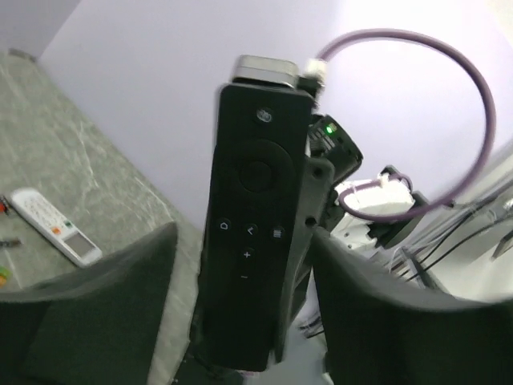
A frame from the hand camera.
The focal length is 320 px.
Q: Stretching a string straight from the camera to each, which of the white remote or the remote control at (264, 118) needs more string?
A: the white remote
Q: If the remote control gets picked up only if it is not farther from the camera than the white remote, does the remote control get picked up?
A: yes
Q: To slide the white remote until it touches the remote control, which way, right or left, must the white remote be pushed as seen in the image?
A: right
Q: If someone pokes the right side of the remote control from the camera's perspective, does it slide farther or closer with respect to the white remote?
A: closer
Q: A caption banner slides in from one edge of the photo. From which edge, top or bottom, must it come to cover the remote control before the white remote?
A: top
